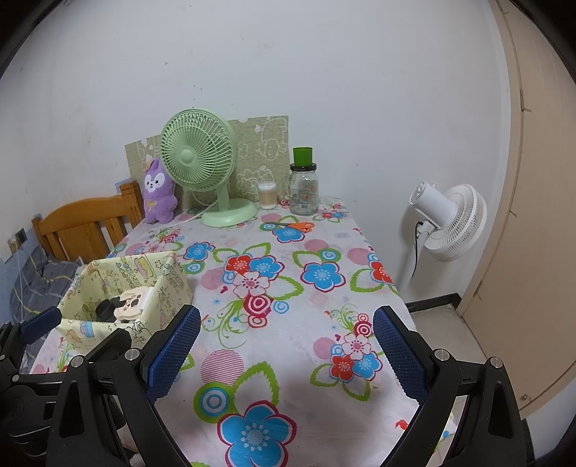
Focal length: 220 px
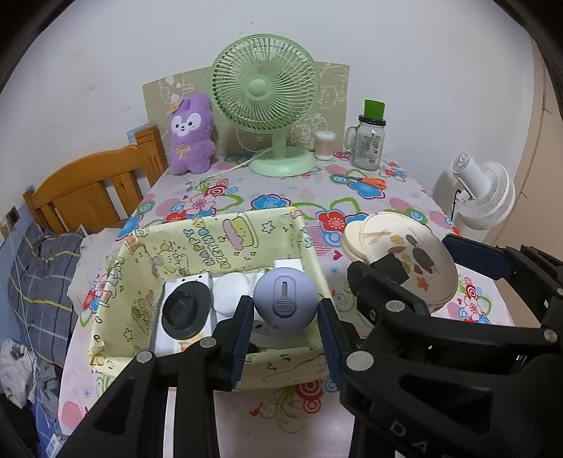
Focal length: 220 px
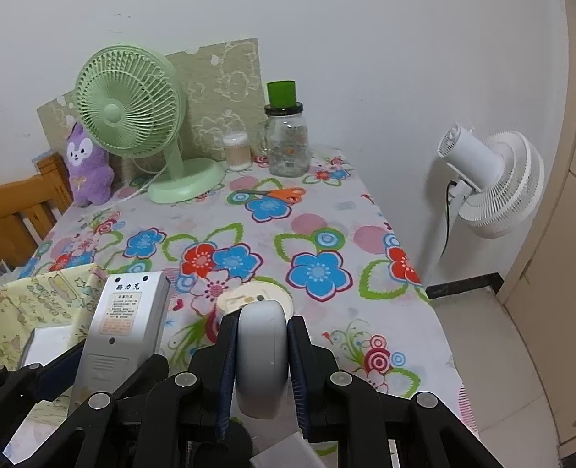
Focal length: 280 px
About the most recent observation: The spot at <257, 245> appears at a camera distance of 40 centimetres.
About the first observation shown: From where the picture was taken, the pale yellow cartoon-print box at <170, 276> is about 28 centimetres away.
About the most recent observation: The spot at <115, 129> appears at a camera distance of 38 centimetres.
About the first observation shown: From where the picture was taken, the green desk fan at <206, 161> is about 46 centimetres away.
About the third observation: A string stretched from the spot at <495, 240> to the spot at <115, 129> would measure 131 centimetres.
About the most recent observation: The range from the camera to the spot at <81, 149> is 50 centimetres.
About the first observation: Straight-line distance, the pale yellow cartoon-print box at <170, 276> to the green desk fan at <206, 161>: 30 centimetres.
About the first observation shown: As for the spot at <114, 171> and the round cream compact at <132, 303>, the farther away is the spot at <114, 171>.
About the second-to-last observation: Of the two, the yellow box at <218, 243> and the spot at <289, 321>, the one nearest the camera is the spot at <289, 321>.
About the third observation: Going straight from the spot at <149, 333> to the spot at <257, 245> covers 27 centimetres.
